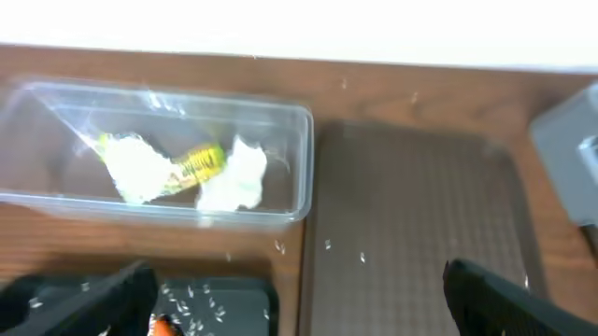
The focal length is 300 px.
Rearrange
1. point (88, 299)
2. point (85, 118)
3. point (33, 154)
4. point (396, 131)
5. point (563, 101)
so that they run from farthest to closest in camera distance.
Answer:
point (563, 101)
point (396, 131)
point (85, 118)
point (33, 154)
point (88, 299)

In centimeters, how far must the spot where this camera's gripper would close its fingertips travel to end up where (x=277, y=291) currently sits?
28.0

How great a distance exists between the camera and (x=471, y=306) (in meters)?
0.08

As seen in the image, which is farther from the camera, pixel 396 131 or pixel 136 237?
pixel 396 131

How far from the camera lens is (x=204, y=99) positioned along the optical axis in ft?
1.11

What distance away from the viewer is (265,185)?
40.4cm

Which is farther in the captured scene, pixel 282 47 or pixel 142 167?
pixel 282 47

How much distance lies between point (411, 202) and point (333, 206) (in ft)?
0.36

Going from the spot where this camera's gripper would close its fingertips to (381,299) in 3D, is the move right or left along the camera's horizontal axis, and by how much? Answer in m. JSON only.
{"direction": "right", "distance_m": 0.096}

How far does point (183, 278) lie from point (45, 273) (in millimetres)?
151

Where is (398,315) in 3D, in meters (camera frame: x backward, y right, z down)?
(-0.351, 0.113, 0.171)

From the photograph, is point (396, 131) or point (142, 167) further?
point (396, 131)

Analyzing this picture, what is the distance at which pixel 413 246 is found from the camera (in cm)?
38.8

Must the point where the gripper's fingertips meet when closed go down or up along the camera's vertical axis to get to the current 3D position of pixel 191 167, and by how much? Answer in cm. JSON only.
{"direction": "up", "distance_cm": 3.5}

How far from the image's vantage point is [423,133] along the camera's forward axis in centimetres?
46.8

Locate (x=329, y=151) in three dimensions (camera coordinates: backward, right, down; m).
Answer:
(-0.437, 0.040, -0.024)

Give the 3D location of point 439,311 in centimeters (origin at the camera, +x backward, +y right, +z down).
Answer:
(-35.7, 16.4, 17.0)

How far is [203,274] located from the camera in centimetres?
35.1

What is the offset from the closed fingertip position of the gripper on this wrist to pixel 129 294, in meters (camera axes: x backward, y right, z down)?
(0.014, -0.045, 0.000)

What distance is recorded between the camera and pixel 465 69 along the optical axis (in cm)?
54.0

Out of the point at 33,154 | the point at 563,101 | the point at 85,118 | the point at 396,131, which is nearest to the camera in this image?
the point at 33,154

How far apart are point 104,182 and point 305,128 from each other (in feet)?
0.87

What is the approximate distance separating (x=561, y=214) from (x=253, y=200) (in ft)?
1.43

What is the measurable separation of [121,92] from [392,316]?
399 millimetres

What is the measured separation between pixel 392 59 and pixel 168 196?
416mm

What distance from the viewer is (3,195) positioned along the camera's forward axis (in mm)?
269

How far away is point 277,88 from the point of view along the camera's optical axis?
1.585 feet
